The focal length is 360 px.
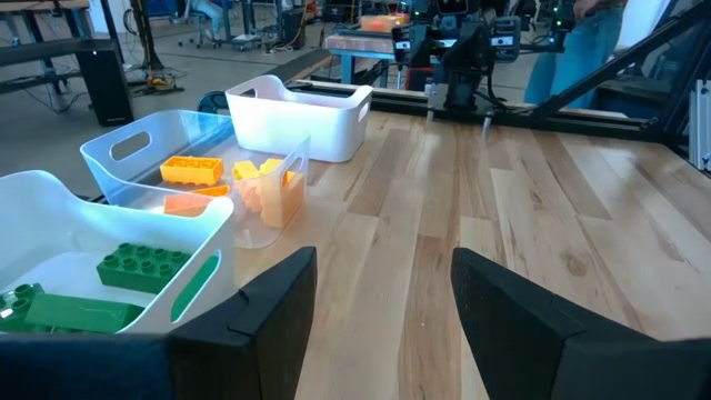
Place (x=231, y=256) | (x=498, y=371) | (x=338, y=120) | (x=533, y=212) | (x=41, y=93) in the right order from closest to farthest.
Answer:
(x=498, y=371)
(x=231, y=256)
(x=533, y=212)
(x=338, y=120)
(x=41, y=93)

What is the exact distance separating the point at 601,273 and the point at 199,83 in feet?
14.229

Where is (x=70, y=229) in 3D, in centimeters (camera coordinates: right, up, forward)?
(-25.8, -2.4, 31.9)

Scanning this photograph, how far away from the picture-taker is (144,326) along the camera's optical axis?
177 mm

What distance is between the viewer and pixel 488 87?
27.16 inches

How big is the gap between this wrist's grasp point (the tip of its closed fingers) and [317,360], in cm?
17.4

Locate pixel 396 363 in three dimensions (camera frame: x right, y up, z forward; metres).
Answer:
(0.027, -0.114, 0.253)

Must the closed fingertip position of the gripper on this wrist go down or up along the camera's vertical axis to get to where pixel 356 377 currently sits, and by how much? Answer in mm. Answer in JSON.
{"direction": "down", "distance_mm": 99}

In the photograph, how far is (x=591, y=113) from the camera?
71.0 centimetres

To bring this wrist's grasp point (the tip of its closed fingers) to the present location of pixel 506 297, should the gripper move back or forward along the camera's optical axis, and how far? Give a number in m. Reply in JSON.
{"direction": "back", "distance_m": 0.034}

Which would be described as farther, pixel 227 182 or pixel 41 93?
pixel 41 93

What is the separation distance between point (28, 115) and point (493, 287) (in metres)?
4.119

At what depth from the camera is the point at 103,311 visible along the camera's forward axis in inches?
9.21

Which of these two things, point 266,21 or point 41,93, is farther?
point 266,21

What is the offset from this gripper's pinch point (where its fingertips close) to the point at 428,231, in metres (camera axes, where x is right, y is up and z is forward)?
(0.065, -0.011, 0.276)

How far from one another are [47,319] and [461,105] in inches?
26.32

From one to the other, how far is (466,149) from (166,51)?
558.8 cm

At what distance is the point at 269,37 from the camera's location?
5.335 m

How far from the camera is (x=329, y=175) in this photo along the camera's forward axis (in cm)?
48.7

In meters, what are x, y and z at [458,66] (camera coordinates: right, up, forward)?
(0.181, 0.247, 0.647)

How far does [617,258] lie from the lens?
35.8 cm

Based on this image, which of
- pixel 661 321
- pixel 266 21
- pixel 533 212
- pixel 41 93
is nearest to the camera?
pixel 661 321

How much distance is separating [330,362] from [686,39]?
0.737 metres

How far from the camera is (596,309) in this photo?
0.300 meters

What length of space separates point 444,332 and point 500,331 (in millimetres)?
214

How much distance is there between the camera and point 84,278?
0.302m

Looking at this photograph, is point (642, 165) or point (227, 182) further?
point (642, 165)
